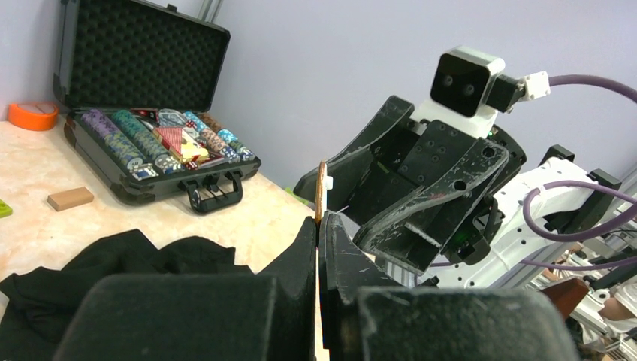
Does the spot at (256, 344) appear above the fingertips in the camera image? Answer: no
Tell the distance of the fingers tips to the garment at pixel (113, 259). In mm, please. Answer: 353mm
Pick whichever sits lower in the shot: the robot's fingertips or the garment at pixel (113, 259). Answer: the garment at pixel (113, 259)
